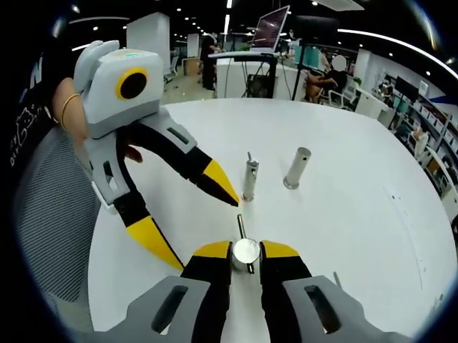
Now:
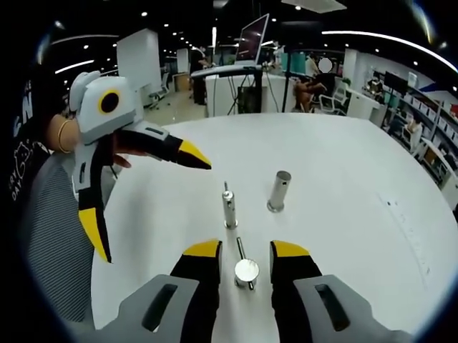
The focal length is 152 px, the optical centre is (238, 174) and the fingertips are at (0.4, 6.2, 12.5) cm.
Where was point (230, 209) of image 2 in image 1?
[253, 178]
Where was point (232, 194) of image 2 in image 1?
[256, 162]
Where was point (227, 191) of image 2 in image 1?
[251, 160]
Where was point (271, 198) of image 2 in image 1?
[288, 174]
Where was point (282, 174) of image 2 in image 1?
[303, 150]
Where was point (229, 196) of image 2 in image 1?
[254, 164]
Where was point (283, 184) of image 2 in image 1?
[303, 160]
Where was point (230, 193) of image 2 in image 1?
[255, 161]
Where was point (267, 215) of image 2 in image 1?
[282, 191]
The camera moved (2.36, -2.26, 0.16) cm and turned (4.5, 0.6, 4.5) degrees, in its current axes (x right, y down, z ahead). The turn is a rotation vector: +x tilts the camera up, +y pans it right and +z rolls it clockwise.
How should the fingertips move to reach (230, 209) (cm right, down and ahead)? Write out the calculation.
In image 1: (253, 178)
Lens distortion: small
Corrected for the turn = (253, 178) rotated by (-4.5, -0.6, -4.5) degrees = (252, 189)
Parallax in x = 252 - 230 = 22 px
Pixels from centre = 252 - 238 = 14 px
Depth = (focal length * move right - pixels from centre * move ahead) / parallax = (152 * 2.36 - 14 * 0.16) / 22 = (358.72 - 2.24) / 22 = 356.48 / 22 = 16.2 cm
Right of the camera = (x - centre x) * depth / focal length = (230 - 238) * 16.2 / 152 = -0.9 cm
Down from the camera = (y - centre y) * depth / focal length = (209 - 174) * 16.2 / 152 = 3.7 cm
From the fingertips = (right, down, depth) - fingertips = (-0.9, 3.7, 16.2) - (0.4, 6.2, 12.5) = (-1.3, -2.5, 3.7) cm
Would the fingertips close on that exact spot? no
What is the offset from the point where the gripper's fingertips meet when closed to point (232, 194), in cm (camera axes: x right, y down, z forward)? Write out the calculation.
In image 1: (256, 162)
Lens distortion: small
Corrected for the turn = (256, 162) rotated by (-4.5, -0.6, -4.5) degrees = (254, 173)
Parallax in x = 254 - 232 = 22 px
Pixels from centre = 254 - 238 = 16 px
Depth = (focal length * move right - pixels from centre * move ahead) / parallax = (152 * 2.36 - 16 * 0.16) / 22 = (358.72 - 2.56) / 22 = 356.16 / 22 = 16.2 cm
Right of the camera = (x - centre x) * depth / focal length = (232 - 238) * 16.2 / 152 = -0.6 cm
Down from the camera = (y - centre y) * depth / focal length = (194 - 174) * 16.2 / 152 = 2.1 cm
From the fingertips = (right, down, depth) - fingertips = (-0.6, 2.1, 16.2) - (0.4, 6.2, 12.5) = (-1.0, -4.1, 3.7) cm
Would the fingertips close on that exact spot? no
